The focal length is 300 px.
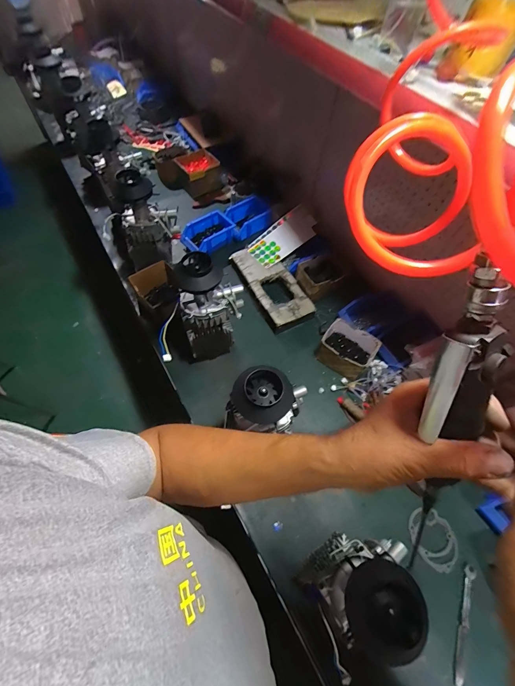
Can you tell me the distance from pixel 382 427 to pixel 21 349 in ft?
6.750

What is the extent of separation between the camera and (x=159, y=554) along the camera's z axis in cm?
23.7

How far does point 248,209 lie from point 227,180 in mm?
241

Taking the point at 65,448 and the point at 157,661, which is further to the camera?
the point at 65,448

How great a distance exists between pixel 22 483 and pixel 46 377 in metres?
1.801

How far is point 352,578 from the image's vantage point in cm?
42.6

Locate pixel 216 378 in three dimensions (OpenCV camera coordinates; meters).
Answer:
(-0.125, 0.107, 0.924)

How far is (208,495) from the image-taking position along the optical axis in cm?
33.9

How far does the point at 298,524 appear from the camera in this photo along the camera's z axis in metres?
0.712

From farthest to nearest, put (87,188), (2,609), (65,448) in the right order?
(87,188), (65,448), (2,609)

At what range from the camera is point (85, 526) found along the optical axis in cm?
20.1

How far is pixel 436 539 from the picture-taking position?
71.2 centimetres

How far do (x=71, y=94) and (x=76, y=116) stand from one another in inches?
5.33

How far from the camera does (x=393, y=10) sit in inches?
19.37

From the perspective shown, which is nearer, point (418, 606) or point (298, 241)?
point (418, 606)

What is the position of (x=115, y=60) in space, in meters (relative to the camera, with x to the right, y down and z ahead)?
(-0.799, -1.588, 1.711)

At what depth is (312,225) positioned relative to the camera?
114.0cm

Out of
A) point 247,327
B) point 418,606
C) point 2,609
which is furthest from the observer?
point 247,327

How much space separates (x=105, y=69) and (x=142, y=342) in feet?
5.258

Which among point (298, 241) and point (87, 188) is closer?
point (298, 241)

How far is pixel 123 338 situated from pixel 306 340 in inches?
46.52

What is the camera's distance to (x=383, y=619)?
39.0 centimetres

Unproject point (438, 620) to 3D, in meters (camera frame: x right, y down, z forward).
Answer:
(0.384, 0.590, 0.646)
